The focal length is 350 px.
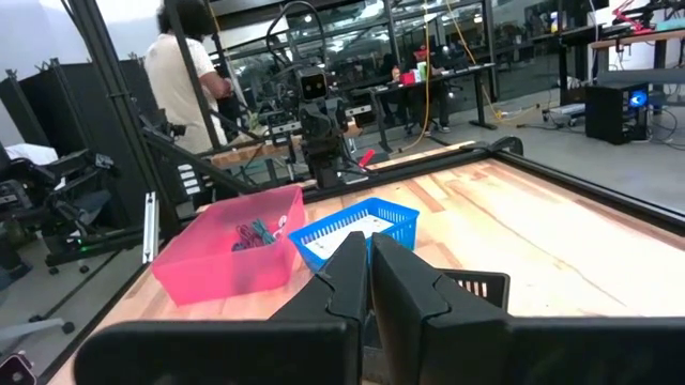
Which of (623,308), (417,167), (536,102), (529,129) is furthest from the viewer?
(536,102)

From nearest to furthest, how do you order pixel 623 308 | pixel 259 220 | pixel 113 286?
1. pixel 623 308
2. pixel 259 220
3. pixel 113 286

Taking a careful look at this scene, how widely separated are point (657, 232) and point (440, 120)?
4.484 meters

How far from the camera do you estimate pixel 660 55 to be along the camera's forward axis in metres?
3.023

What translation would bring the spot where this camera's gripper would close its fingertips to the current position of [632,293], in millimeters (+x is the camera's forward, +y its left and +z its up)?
(210, -258, -78)

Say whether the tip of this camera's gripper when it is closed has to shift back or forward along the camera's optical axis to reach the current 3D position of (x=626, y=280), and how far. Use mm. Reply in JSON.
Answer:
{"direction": "forward", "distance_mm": 226}

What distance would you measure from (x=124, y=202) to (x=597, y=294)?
13.061 feet

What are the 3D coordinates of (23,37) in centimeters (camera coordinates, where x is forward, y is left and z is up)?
(309.1, 284.0, 135.3)

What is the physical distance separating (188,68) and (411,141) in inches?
129.91

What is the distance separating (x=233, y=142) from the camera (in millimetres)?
1971

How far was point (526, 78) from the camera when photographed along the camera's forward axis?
4.778 metres

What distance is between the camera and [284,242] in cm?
46.9

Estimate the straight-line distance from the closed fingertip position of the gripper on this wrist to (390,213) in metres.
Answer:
0.400

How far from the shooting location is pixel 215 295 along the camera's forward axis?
474 millimetres

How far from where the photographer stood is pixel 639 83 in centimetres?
284.5

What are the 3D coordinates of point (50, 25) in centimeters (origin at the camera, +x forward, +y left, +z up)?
(312.3, 262.3, 148.5)

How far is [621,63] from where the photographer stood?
3251 millimetres

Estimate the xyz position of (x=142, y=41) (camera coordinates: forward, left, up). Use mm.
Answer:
(3736, 2142, 1603)

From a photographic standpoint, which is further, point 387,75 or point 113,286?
point 387,75

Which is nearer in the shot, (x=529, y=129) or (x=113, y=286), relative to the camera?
(x=113, y=286)

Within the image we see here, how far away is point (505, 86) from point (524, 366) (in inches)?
215.41

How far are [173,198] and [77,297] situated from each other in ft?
7.901

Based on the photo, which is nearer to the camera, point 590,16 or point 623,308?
point 623,308

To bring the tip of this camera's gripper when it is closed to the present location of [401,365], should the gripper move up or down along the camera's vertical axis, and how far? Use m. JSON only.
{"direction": "down", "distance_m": 0.020}

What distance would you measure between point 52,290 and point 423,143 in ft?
12.740

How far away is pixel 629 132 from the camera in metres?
2.945

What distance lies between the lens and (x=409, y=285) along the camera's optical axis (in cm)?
7.3
